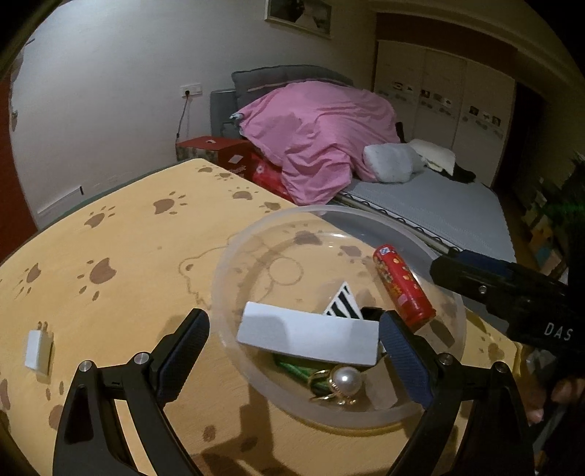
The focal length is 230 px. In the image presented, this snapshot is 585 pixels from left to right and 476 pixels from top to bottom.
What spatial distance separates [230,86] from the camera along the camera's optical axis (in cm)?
142.7

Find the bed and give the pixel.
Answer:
(439, 209)

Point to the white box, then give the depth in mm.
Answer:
[311, 339], 131 mm

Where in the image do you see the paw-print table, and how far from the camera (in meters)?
(128, 238), 0.236 meters

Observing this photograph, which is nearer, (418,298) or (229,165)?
(418,298)

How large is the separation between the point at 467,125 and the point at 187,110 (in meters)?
3.500

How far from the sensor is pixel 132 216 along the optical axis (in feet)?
0.882

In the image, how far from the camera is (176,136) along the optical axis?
134.4cm

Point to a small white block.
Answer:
(37,353)

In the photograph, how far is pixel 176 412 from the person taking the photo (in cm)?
11.1

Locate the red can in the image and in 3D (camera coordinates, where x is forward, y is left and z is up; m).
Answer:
(402,289), at (0.182, -0.097, -0.036)

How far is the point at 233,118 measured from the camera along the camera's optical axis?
1.379 m

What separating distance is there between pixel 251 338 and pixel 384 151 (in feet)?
4.376

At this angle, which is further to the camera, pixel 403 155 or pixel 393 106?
pixel 393 106

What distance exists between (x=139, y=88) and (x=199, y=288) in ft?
5.230

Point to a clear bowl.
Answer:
(234,249)

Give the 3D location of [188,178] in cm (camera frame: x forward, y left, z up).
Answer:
(37.0, 19.3, 12.9)

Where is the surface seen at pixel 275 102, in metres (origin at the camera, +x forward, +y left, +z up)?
(1.329, 0.125, 1.015)

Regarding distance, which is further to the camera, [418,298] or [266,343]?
[418,298]

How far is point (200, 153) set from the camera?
3.960 ft

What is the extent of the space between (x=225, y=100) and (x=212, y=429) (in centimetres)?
184.1

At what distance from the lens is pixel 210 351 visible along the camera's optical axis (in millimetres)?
154

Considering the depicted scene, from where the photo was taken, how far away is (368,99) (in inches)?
64.05
